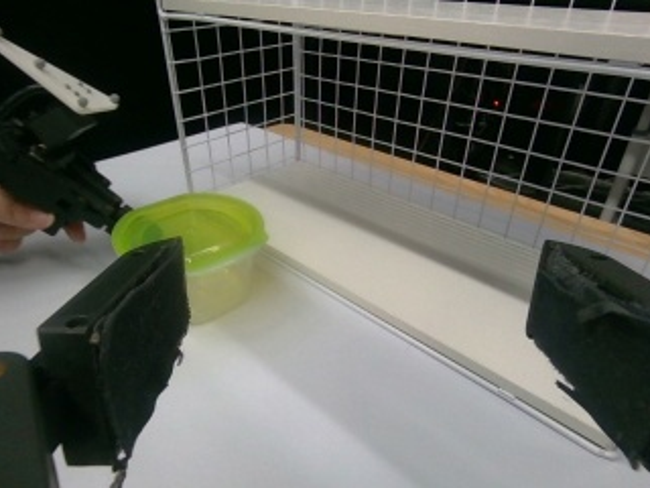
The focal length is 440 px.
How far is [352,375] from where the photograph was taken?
0.28 meters

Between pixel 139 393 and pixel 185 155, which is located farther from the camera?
pixel 185 155

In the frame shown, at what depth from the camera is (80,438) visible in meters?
0.07

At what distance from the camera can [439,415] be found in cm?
25.7

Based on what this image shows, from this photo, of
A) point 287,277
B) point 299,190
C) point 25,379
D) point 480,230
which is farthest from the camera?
point 299,190

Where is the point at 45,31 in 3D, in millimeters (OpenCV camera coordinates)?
(-373, -284, 576)

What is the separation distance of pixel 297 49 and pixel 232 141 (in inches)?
7.43

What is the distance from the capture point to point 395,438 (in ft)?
0.80

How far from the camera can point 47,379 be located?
0.06 m

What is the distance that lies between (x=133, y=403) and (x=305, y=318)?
257mm

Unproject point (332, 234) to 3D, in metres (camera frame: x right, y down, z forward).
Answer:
(0.006, -0.008, 0.399)

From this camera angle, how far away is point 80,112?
0.29 meters

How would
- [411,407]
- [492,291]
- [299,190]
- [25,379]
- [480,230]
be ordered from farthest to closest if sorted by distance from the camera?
[299,190] > [480,230] > [492,291] > [411,407] > [25,379]

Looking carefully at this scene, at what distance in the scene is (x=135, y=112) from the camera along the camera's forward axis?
27.24 inches

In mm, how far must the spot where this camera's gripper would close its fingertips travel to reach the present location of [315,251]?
266

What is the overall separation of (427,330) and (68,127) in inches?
11.24

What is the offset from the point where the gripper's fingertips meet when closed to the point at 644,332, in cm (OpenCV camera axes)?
(4.0, 0.6, -4.8)

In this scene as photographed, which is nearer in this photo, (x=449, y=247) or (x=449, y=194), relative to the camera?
(x=449, y=247)

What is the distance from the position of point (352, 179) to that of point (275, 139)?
0.19 metres

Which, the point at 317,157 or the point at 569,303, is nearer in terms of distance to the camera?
the point at 569,303

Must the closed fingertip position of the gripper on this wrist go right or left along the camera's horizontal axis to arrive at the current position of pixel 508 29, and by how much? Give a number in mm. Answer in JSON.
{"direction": "right", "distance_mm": 75}

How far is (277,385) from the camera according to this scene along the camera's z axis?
0.27 meters

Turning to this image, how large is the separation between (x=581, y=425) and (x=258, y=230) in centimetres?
23.0

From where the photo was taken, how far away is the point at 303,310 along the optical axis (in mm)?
333

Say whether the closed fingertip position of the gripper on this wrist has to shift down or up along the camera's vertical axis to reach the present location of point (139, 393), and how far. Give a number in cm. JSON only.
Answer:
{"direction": "down", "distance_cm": 1.8}

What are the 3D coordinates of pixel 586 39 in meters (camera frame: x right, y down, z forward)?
(0.103, -0.081, 0.176)

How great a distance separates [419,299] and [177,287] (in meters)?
0.26
